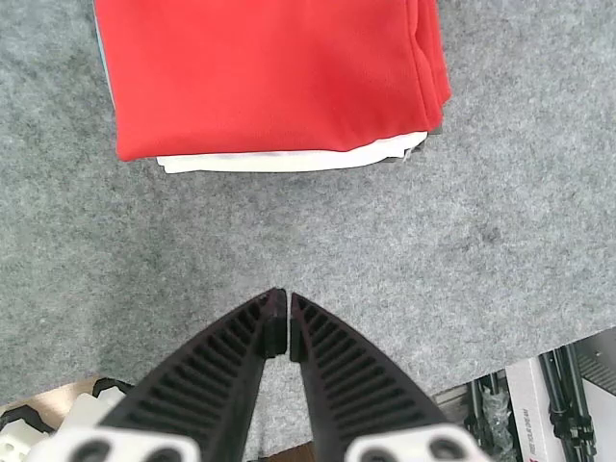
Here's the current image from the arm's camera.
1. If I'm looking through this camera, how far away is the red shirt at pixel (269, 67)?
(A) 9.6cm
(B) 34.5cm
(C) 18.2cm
C
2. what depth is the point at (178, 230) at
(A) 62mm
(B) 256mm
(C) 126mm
B
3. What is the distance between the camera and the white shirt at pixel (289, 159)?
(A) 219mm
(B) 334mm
A
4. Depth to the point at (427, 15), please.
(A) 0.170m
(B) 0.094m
A
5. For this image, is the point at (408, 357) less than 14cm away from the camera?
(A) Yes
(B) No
B
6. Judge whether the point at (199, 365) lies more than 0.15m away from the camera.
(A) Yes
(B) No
B
